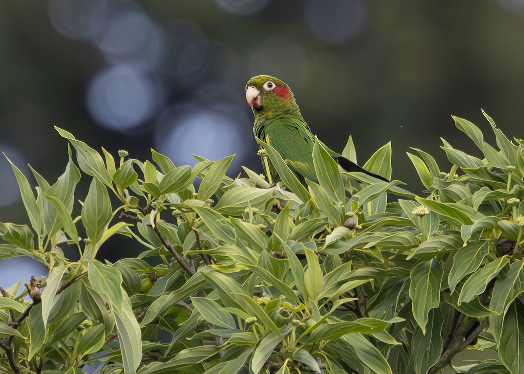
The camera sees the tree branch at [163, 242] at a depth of 0.94 meters.
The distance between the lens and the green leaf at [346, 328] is 0.85 meters.
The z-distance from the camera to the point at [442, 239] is 0.89 meters.
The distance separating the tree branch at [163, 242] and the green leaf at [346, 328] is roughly 0.24 meters.
